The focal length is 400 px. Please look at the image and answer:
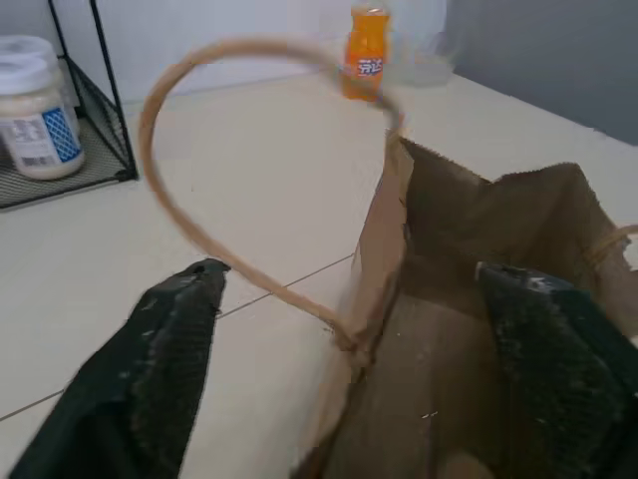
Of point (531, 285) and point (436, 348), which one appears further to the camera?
point (436, 348)

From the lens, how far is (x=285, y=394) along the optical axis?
23.1cm

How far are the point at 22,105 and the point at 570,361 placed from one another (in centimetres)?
43.5

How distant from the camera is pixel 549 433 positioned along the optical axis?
0.233ft

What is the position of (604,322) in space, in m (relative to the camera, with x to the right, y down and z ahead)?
(0.049, 0.014, 0.067)

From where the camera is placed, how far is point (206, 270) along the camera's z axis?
0.092 meters

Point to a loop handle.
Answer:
(188,199)

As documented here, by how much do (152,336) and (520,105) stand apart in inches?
28.08

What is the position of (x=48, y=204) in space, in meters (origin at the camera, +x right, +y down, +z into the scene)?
(-0.248, -0.035, 0.357)

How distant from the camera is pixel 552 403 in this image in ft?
0.229

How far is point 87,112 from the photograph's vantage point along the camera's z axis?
470 mm

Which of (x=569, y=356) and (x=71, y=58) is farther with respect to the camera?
(x=71, y=58)

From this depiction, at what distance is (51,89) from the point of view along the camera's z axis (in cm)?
36.0

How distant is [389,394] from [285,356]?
70 millimetres

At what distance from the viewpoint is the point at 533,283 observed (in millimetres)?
80

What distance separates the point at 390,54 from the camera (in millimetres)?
655

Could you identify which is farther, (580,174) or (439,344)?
(439,344)

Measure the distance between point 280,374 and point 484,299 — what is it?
17.1cm
